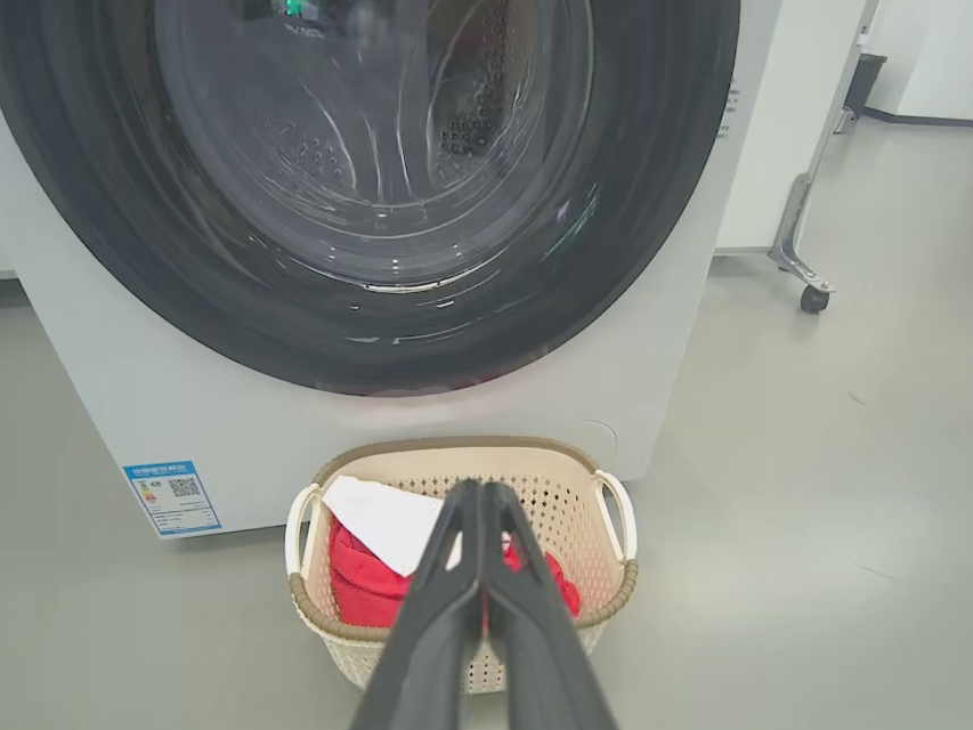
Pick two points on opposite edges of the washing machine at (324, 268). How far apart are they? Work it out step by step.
Actual size ≈ 55.4 cm
Edge pixels: (16, 268), (706, 268)
Apparent size = 706 - 16 = 690 px
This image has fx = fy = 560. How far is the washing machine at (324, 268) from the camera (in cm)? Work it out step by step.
Distance from the camera = focal length * actual size / apparent size = 560 * 55.4 / 690 = 45.0 cm
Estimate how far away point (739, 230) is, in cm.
115.0
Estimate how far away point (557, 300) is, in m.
0.435
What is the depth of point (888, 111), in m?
2.713
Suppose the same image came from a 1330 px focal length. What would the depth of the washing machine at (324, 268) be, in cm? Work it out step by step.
Distance from the camera = focal length * actual size / apparent size = 1330 * 55.4 / 690 = 106.8 cm
